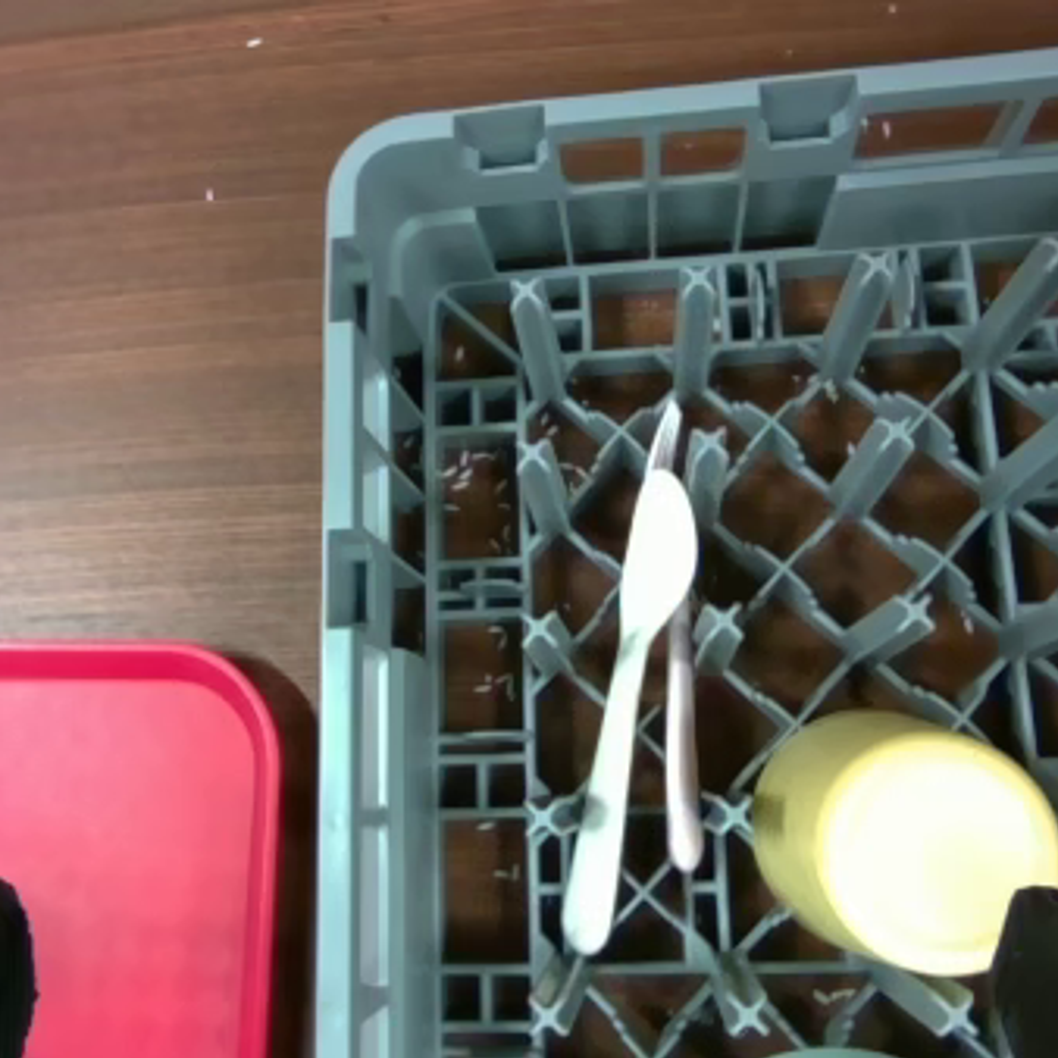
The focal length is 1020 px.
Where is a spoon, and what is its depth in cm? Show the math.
Pixel: (658, 568)
Edges: (578, 949), (677, 480)
Size in pixels = sqrt((677 - 578)**2 + (949 - 480)**2) = 479 px
Actual size ~ 15.3 cm
Depth = focal length * actual size / size in pixels = 1020 * 15.3 / 479 = 32.6 cm
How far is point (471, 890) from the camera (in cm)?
36.0
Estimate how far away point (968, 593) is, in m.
0.348
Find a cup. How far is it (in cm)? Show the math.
Pixel: (903, 815)
Edges: (865, 951), (948, 732)
Size in pixels = sqrt((948 - 865)**2 + (951 - 732)**2) = 234 px
Actual size ~ 5.6 cm
Depth = focal length * actual size / size in pixels = 1020 * 5.6 / 234 = 24.4 cm
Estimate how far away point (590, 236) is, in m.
0.377
